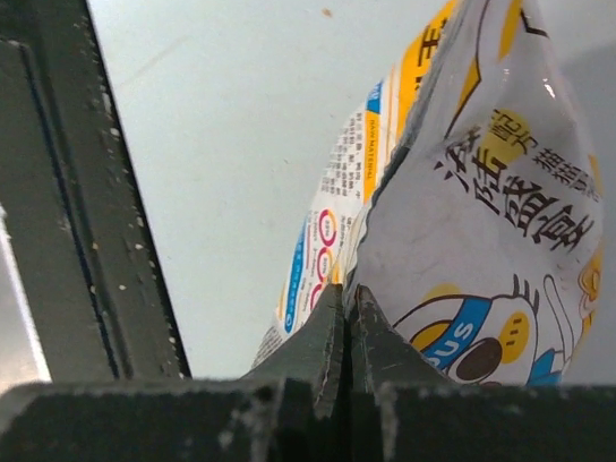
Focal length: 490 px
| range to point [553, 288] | 21.2 cm. |
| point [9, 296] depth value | 44.5 cm. |
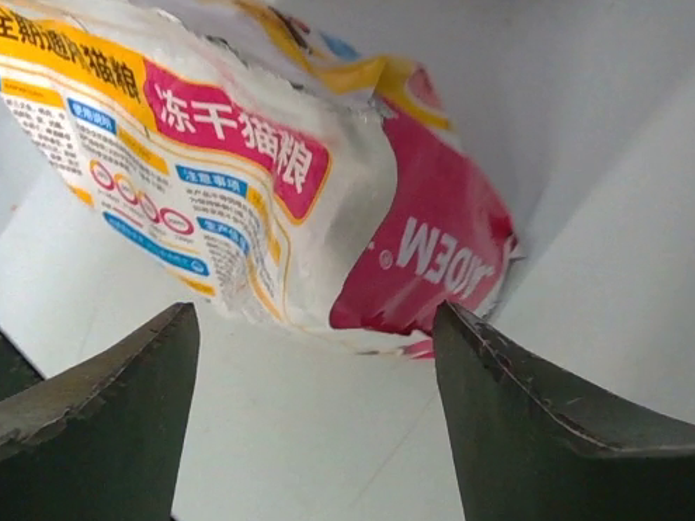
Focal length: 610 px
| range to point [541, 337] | 38.4 cm. |
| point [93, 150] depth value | 28.8 cm. |
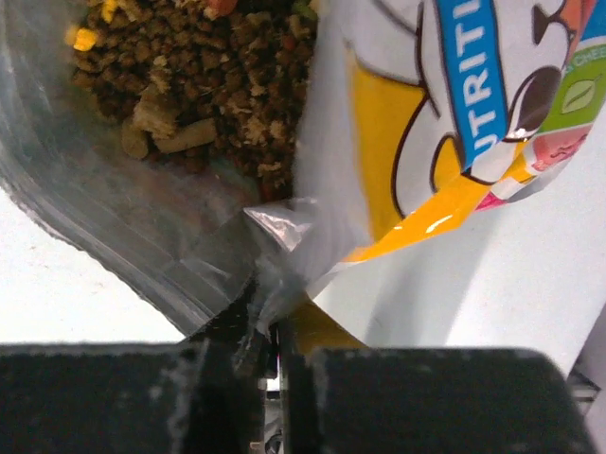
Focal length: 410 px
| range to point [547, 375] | 3.5 cm. |
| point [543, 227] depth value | 41.1 cm. |
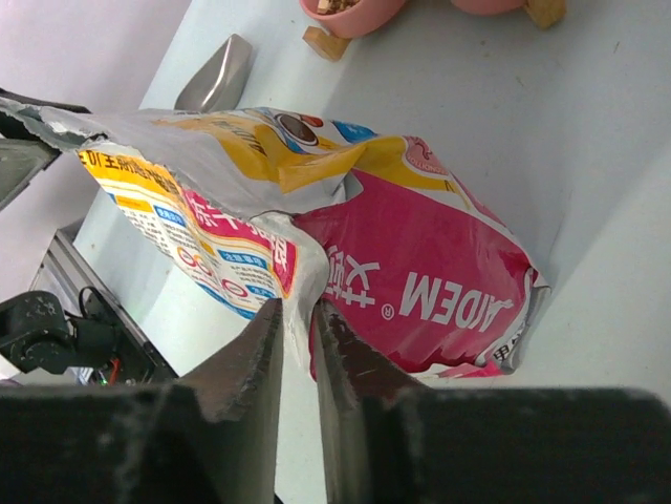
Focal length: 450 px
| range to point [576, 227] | 33.9 cm. |
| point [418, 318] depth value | 24.5 cm. |
